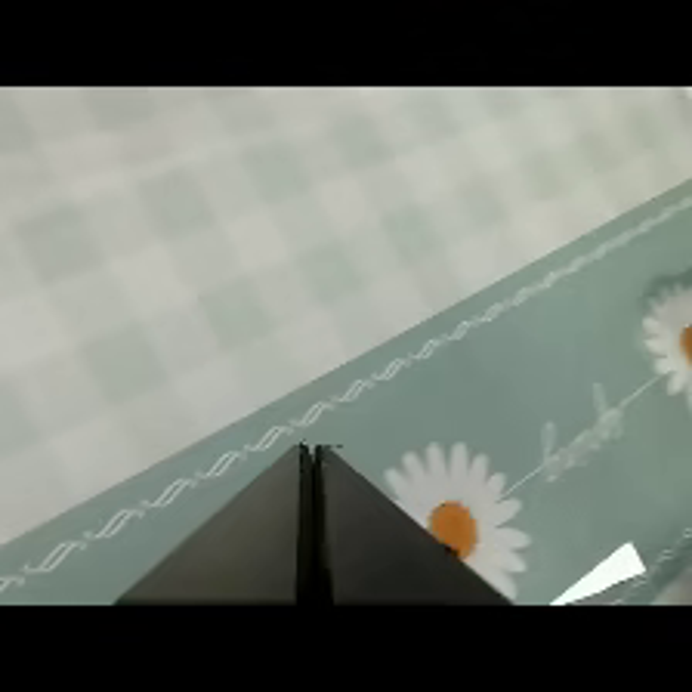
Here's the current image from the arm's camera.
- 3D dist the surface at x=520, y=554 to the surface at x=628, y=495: 5 inches.
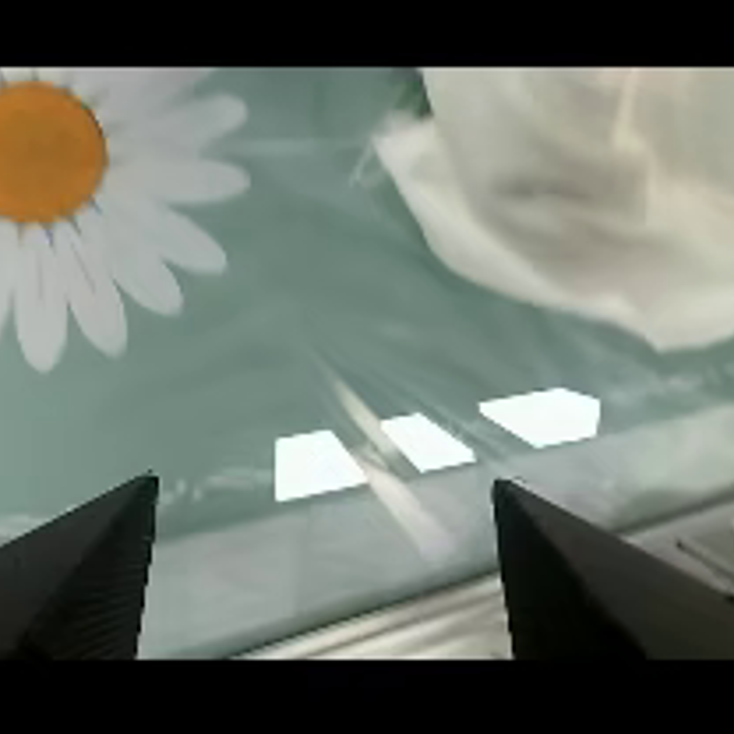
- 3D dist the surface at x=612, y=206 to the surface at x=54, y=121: 8 inches.
